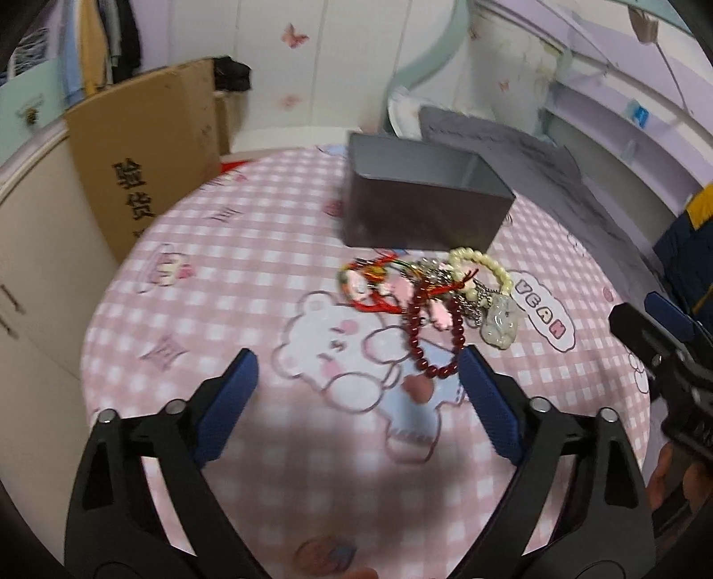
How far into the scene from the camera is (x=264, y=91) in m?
1.061

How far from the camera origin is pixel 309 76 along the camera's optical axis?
1058 millimetres

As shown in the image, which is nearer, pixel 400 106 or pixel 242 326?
pixel 242 326

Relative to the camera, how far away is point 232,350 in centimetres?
15.3

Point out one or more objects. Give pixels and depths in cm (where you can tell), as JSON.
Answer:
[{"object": "dark red bead bracelet", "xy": [429, 339]}, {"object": "cream bead bracelet", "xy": [485, 261]}, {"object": "dark open box", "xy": [424, 201], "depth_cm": 19.8}, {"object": "pale carved pendant", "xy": [501, 322], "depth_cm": 18.4}, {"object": "pink checked tablecloth", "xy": [231, 249], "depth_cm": 20.7}]

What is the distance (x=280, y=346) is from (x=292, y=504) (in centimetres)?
9.5

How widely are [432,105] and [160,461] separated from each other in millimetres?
1428

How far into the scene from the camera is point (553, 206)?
0.807 meters

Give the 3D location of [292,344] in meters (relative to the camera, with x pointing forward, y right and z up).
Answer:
(0.163, -0.041, -0.043)

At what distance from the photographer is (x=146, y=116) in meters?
0.456

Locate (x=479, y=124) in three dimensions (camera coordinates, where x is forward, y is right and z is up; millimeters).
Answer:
(1103, 590, 731)

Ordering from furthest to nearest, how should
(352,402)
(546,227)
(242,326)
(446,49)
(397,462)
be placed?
(446,49), (546,227), (242,326), (352,402), (397,462)

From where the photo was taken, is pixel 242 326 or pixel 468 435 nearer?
pixel 468 435

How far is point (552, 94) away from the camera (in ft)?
3.957

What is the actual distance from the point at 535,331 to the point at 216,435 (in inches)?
9.08

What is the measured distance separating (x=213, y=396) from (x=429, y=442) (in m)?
0.118

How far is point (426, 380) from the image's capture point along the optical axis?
0.158 meters

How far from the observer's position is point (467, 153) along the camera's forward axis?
0.259 metres
